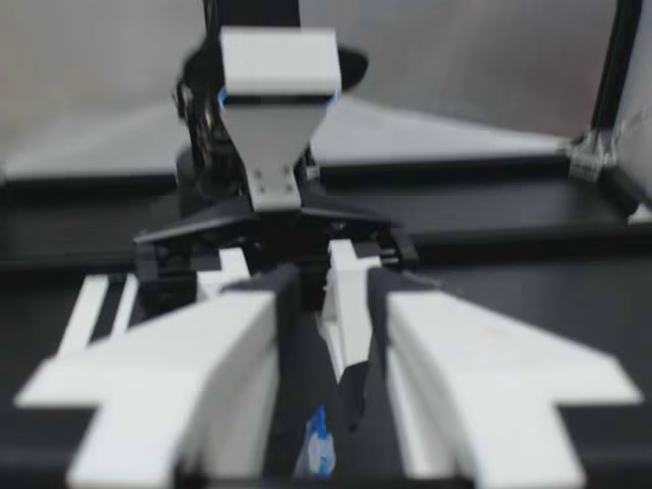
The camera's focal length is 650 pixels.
- Estimate the distance between the camera and the spot at pixel (494, 258).
A: 603 millimeters B: 414 millimeters
- A
- How far into the scene is the spot at pixel (532, 257), counting from the camera?
A: 1138 millimeters B: 605 millimeters C: 321 millimeters
- B
- What's the spatial distance between the spot at pixel (16, 285) and the spot at pixel (494, 258)?
A: 432 millimeters B: 932 millimeters
- A
- Relative to the spot at pixel (88, 272), how far back does the spot at pixel (49, 207) sit?
A: 37 millimeters B: 23 millimeters C: 60 millimeters D: 97 millimeters
- D
- From the camera, how far is the spot at pixel (45, 239)?
A: 313 millimeters B: 447 millimeters C: 639 millimeters
- C
- Estimate depth: the spot at pixel (16, 285).
A: 943 millimeters B: 574 millimeters
- B
